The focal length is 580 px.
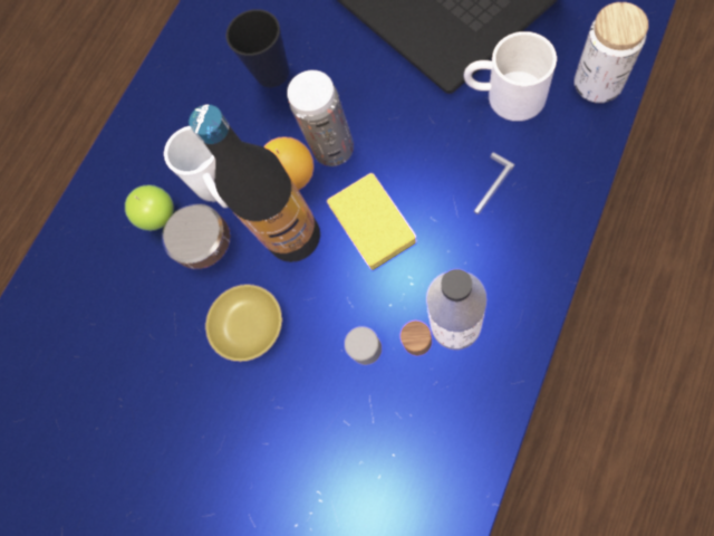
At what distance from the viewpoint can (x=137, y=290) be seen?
0.829 metres

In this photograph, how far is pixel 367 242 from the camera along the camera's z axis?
765 mm

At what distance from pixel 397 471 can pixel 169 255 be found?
41.1cm

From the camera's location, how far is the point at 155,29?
1944mm

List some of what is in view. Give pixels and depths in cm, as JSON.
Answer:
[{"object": "bottle", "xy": [456, 308], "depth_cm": 57.8}, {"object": "mug", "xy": [518, 66], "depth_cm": 82.1}, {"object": "jar", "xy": [610, 51], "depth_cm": 70.2}]

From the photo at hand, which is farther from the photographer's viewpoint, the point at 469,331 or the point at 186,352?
the point at 186,352

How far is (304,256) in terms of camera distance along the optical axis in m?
0.795

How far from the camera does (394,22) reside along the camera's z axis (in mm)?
881

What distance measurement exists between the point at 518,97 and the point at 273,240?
37.1 cm

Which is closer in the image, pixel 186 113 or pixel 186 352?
pixel 186 352

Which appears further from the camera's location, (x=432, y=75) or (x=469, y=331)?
(x=432, y=75)

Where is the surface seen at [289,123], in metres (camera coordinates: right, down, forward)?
(-0.099, -0.213, 0.871)

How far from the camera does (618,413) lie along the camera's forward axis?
1378mm

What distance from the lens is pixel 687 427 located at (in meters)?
1.343

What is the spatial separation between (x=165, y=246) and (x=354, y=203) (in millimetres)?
259

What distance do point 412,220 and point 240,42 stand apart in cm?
35.9

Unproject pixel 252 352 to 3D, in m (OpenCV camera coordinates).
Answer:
(-0.134, 0.109, 0.765)

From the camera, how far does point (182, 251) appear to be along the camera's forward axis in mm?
796
